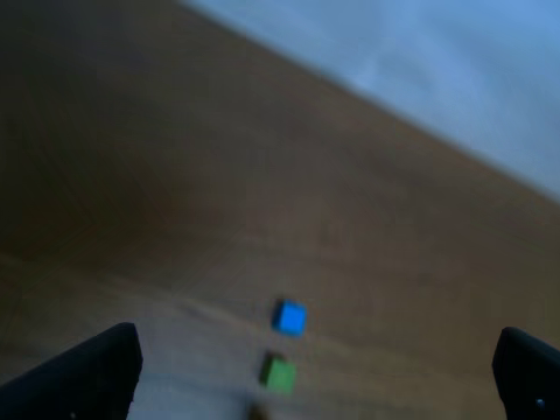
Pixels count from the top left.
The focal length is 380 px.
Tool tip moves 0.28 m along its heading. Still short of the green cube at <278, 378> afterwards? No
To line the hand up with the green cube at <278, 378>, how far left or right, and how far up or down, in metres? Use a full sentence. The in-plane displacement between the gripper axis and the green cube at <278, 378> amounts to 0.048 m to the left and 0.253 m down.
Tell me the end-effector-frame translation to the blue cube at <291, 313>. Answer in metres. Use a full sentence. In the gripper's frame, the offset from the fingertips to the blue cube at <291, 313> is 0.040 m to the left, 0.213 m down and 0.249 m forward.
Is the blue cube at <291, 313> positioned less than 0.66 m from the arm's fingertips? Yes
